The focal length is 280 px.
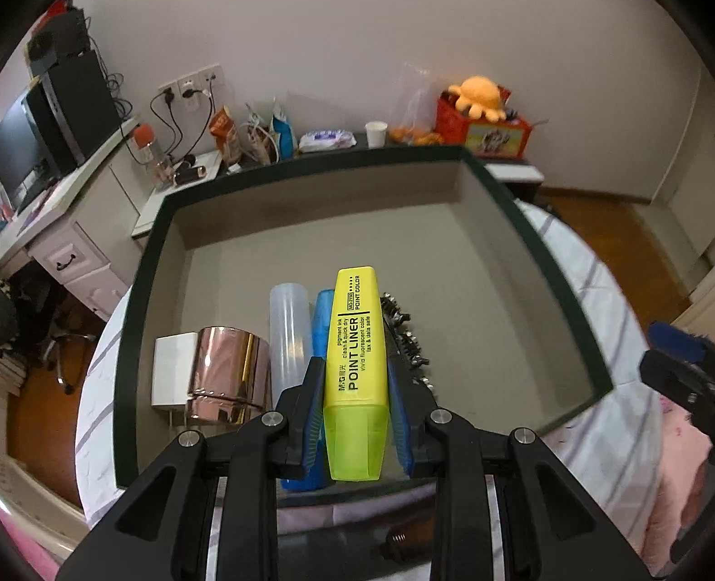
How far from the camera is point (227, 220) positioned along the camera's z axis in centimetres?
22.8

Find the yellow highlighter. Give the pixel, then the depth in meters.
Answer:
(355, 357), 0.109 meters

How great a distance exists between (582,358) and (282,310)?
0.190 metres

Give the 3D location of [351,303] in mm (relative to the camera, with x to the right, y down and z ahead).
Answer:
(-3, 6, 129)

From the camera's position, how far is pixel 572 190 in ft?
4.394

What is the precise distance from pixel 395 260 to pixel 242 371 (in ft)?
0.456

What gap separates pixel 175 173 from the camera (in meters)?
0.761

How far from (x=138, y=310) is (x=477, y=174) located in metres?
0.286

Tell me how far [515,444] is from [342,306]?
9.3 centimetres

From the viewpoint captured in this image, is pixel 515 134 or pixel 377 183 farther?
pixel 515 134

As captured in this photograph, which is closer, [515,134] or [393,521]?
[393,521]

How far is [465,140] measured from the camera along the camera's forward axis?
2.676 feet

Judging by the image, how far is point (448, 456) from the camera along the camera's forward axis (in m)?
0.061

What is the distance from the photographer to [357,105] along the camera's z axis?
2.798 feet

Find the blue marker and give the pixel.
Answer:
[322,321]

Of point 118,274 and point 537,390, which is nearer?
point 537,390

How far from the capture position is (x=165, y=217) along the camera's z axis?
0.197 meters

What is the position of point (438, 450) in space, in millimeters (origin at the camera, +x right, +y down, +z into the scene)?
(23, 45, 67)

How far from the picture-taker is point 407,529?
0.357ft
